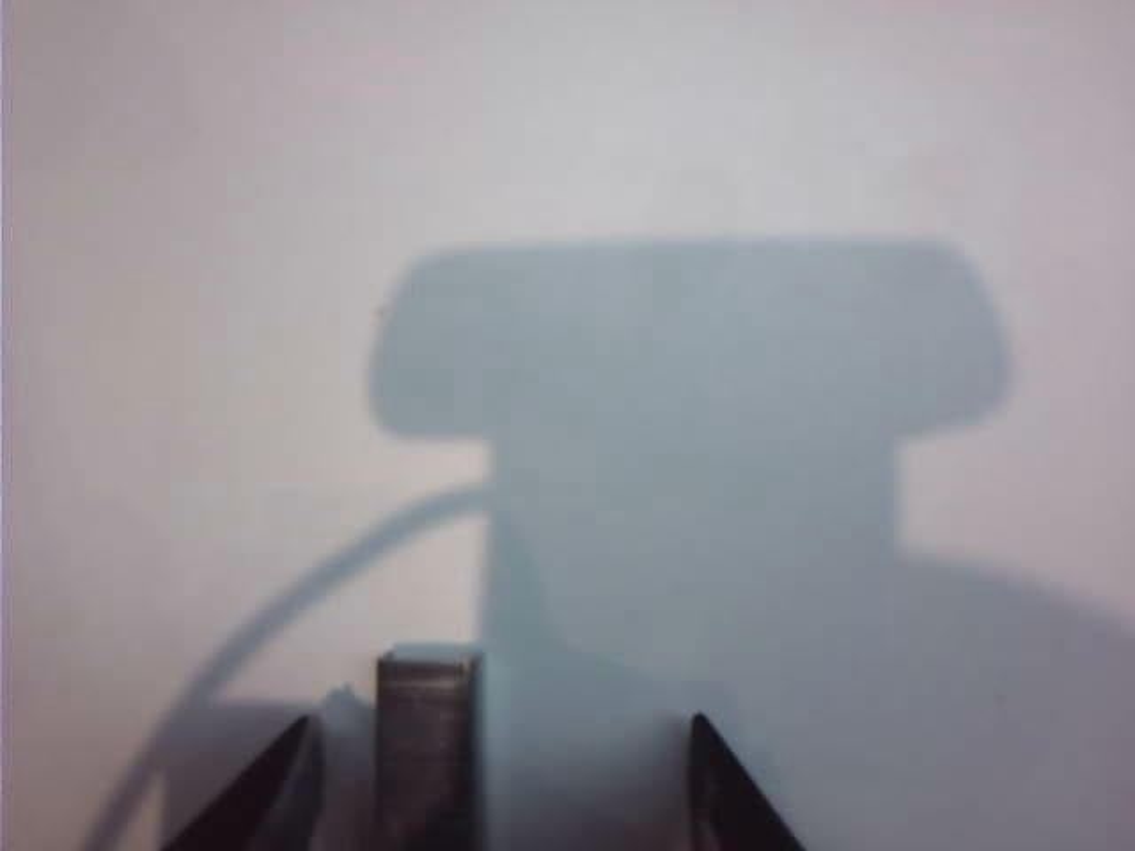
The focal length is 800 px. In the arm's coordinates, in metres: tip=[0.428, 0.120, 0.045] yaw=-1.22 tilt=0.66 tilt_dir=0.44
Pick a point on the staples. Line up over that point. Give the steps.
Staples: at (426, 756)
Where the gripper would land: (510, 723)
Gap right in the picture ≈ -0.009 m
Gap up in the picture ≈ -0.002 m
Picture right, in the arm's axes = (cos(yaw), sin(yaw)) = (cos(-1.22), sin(-1.22)) = (0.344, -0.939)
Picture up, in the arm's axes = (-sin(yaw), cos(yaw)) = (0.939, 0.344)
Move = gap right × picture right + gap up × picture up = -0.009 × (0.344, -0.939) + (-0.002) × (0.939, 0.344) = (-0.005, 0.008) m
Goal = tip + move = (0.428, 0.120) + (-0.005, 0.008) = (0.423, 0.128) m
Distance to move = √((-0.005)² + 0.008²) = 0.009 m
Lined up before moving (within 0.02 m)? 0.009 < 0.02, so yes
